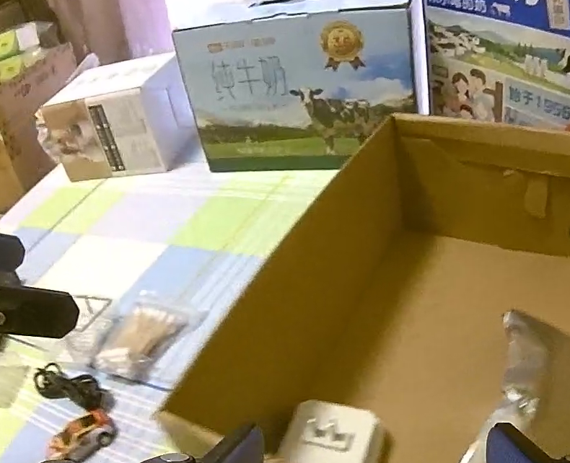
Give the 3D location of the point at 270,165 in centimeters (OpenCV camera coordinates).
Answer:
(-1.9, -8.3, 68.0)

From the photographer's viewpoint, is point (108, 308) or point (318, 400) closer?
point (318, 400)

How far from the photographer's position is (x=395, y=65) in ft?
1.802

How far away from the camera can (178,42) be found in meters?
0.607

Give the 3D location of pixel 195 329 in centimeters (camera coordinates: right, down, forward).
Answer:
(-8.3, 8.7, 48.6)

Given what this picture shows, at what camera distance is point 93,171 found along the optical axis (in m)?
0.774

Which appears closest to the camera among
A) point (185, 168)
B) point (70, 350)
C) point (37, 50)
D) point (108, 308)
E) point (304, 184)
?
point (70, 350)

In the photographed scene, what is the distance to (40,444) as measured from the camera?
0.410 meters

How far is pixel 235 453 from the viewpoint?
4.40 inches

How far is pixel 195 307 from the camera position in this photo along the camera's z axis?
1.667 ft

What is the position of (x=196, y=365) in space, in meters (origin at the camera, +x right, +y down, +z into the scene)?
(-0.048, 0.069, 0.276)

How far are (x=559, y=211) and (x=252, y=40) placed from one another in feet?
1.217

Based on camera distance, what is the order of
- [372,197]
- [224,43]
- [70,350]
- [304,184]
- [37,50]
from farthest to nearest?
[37,50] → [304,184] → [224,43] → [70,350] → [372,197]

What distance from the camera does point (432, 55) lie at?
0.580m

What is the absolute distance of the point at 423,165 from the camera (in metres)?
0.475

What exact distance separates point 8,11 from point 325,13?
72.61 inches

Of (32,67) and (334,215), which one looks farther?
(32,67)

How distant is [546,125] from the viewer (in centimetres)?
48.5

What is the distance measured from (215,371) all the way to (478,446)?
0.154m

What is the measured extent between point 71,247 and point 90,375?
10.05 inches

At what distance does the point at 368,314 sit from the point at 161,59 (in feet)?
1.669

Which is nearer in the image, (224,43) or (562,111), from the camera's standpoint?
(562,111)

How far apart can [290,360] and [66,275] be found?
14.17 inches
